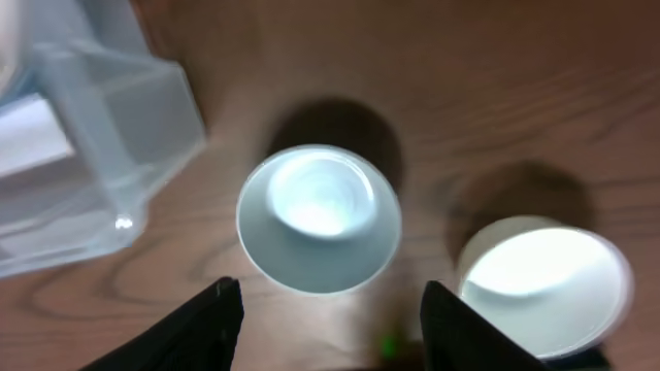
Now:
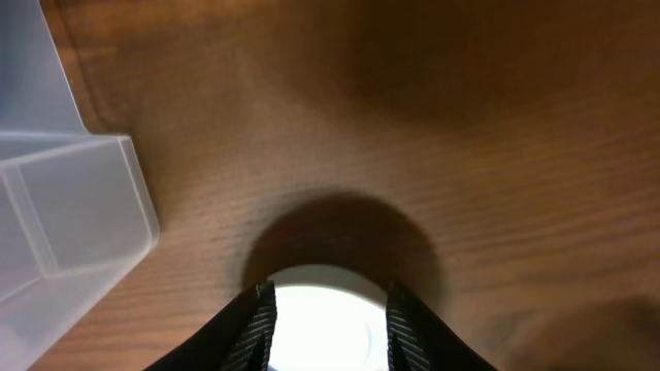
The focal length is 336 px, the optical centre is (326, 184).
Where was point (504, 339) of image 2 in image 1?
[445, 195]
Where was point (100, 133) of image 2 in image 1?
[160, 65]
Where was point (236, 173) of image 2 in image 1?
[257, 88]
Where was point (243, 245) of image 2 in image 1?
[265, 140]
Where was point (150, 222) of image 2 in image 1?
[200, 127]
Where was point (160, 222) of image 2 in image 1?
[206, 127]
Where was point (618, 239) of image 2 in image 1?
[516, 119]
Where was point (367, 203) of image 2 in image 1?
[347, 104]
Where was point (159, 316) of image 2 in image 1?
[209, 196]
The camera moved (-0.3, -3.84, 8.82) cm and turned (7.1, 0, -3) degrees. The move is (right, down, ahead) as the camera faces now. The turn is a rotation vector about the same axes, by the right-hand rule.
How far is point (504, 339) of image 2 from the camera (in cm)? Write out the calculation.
In image 1: (445, 195)
Lens distortion: small
With the camera's turn undone = (445, 195) rotated by (-7.1, 0, 3) degrees = (445, 243)
Disparity in y = 243 - 339 = -96 px
Pixels from centre = 243 - 184 = 59 px
Depth = (focal length * move down - pixels from centre * move ahead) / disparity = (336 * (-3.84) - 59 * 8.82) / (-96) = (-1290.24 - 520.38) / (-96) = -1810.62 / (-96) = 18.9 cm
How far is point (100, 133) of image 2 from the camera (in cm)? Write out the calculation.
In image 1: (160, 65)
Lens distortion: small
With the camera's turn undone = (160, 65) rotated by (-7.1, 0, 3) degrees = (171, 102)
Disparity in x = 171 - 100 = 71 px
Pixels from centre = 171 - 326 = -155 px
Depth = (focal length * move right - pixels from centre * move ahead) / disparity = (336 * (-0.3) - (-155) * 8.82) / 71 = (-100.8 - (-1367.1)) / 71 = 1266.3 / 71 = 17.8 cm
